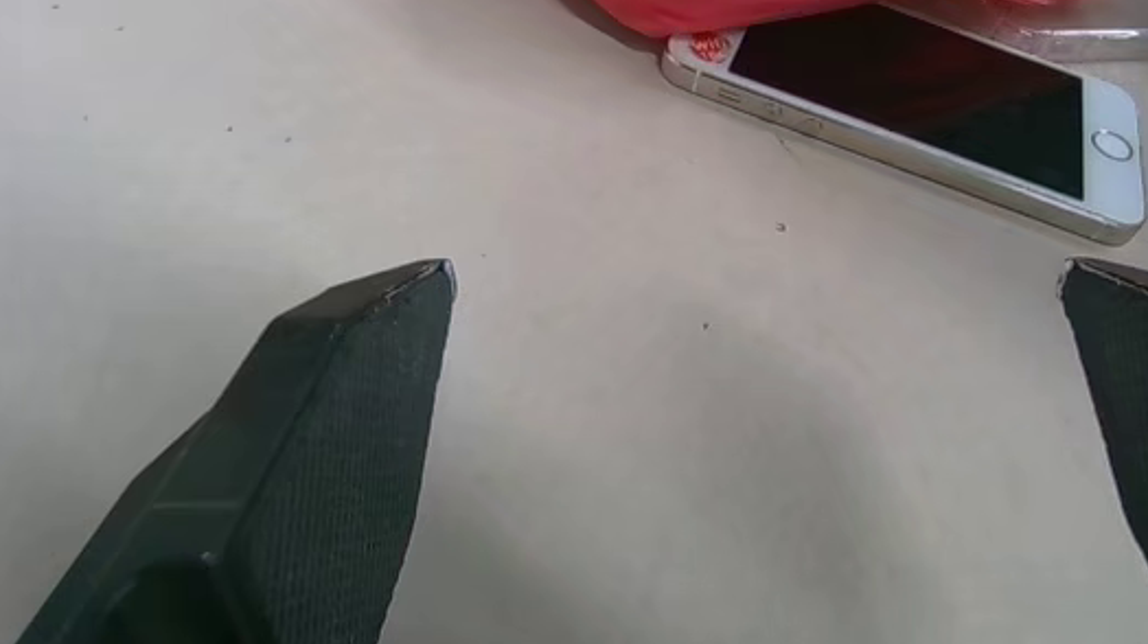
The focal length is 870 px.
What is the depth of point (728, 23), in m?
0.208
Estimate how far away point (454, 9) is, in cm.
20.9
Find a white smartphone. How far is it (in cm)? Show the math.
Position in the image: (1032, 136)
Edges: (742, 31), (1142, 176)
Apparent size = √((1142 − 742)² + (176 − 31)²) = 425 px
True size ≈ 10.5 cm
Distance from the camera = focal length × true size / apparent size = 870 × 10.5 / 425 = 21.5 cm
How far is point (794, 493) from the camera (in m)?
0.143
